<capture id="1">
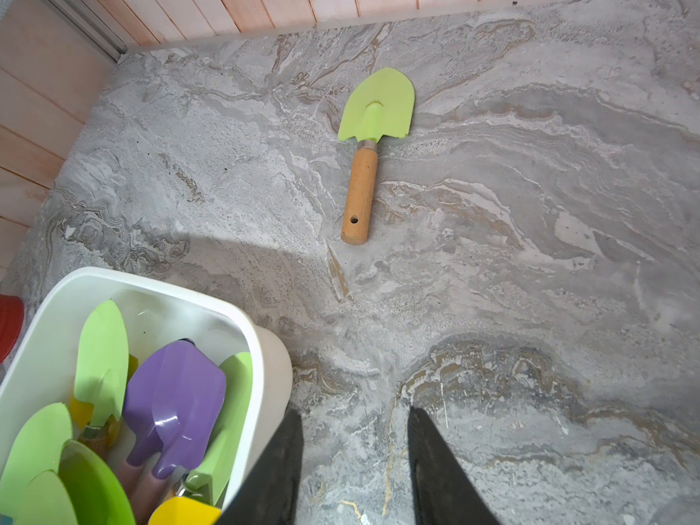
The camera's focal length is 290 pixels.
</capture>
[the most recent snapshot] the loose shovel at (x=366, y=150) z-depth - 0.26 m
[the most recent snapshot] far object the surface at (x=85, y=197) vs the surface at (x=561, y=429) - the surface at (x=85, y=197)
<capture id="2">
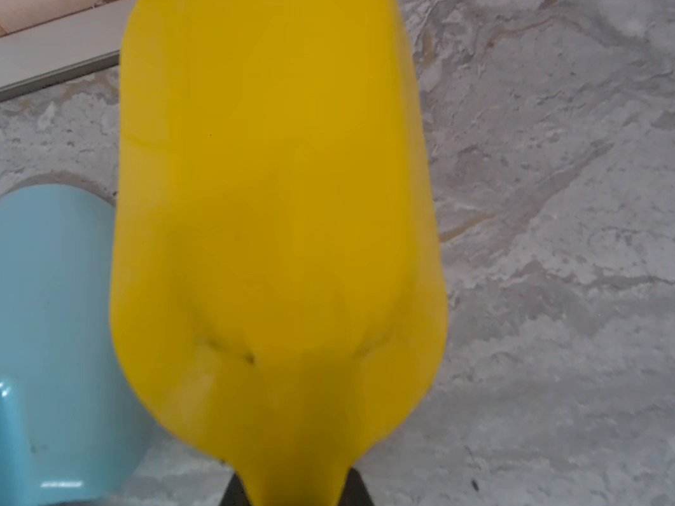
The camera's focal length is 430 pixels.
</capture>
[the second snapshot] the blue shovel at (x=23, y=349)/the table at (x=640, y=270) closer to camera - the blue shovel
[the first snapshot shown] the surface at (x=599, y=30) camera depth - 0.24 m
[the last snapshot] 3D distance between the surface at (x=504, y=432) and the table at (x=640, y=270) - 0.06 m
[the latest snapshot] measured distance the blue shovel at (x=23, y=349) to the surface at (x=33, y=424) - 0.02 m
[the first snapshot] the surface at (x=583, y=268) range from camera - 0.20 m
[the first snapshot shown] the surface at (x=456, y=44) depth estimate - 0.29 m
